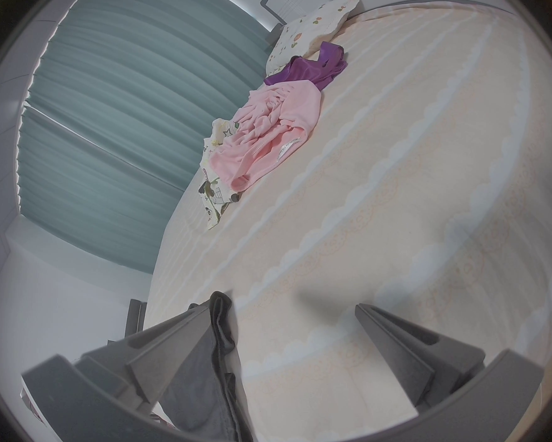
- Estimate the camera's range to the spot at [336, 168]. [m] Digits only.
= 0.157
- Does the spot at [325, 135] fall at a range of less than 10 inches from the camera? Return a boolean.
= True
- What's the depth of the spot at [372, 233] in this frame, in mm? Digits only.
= 105
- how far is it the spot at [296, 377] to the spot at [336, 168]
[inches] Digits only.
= 7.5
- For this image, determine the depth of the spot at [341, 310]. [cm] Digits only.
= 9.7
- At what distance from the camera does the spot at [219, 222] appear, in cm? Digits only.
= 32.6
